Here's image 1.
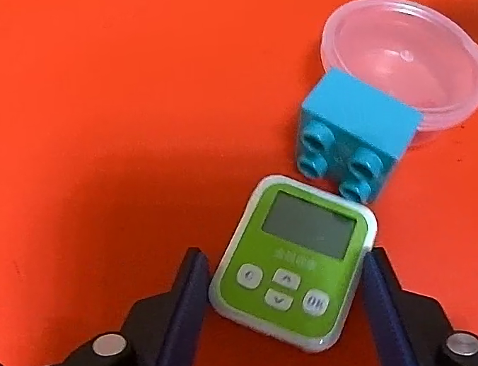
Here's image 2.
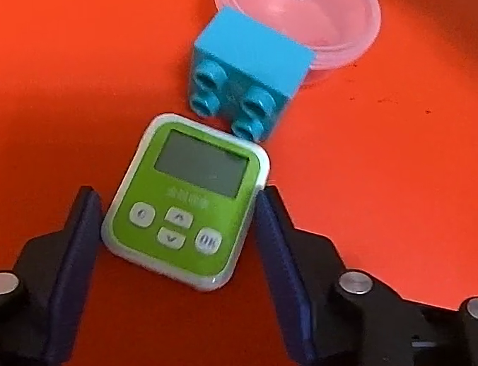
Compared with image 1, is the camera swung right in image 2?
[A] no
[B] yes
[B] yes
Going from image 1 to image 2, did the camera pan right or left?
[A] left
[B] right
[B] right
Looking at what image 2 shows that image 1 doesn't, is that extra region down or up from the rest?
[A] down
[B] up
[A] down
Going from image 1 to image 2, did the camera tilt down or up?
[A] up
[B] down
[B] down
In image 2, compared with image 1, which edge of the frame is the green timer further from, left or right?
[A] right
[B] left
[A] right
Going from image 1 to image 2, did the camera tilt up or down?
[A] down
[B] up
[A] down
